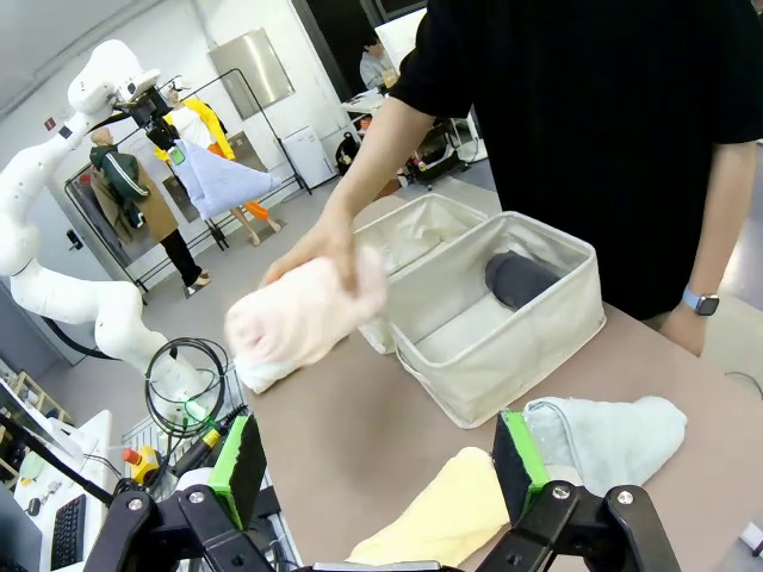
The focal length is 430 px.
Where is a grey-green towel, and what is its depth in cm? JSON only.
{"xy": [608, 430], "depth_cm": 34.9}
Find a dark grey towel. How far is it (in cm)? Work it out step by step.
Location: (519, 278)
Endpoints: (492, 293), (538, 258)
Size in pixels = √((538 - 492)² + (293 - 258)²) = 58 px
True size ≈ 9.6 cm
Distance = focal length · true size / size in pixels = 430 · 9.6 / 58 = 71.2 cm
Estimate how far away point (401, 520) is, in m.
0.45
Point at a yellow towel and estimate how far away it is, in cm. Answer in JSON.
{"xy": [441, 514], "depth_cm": 43.1}
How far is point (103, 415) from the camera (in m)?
1.13
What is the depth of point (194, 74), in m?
3.73
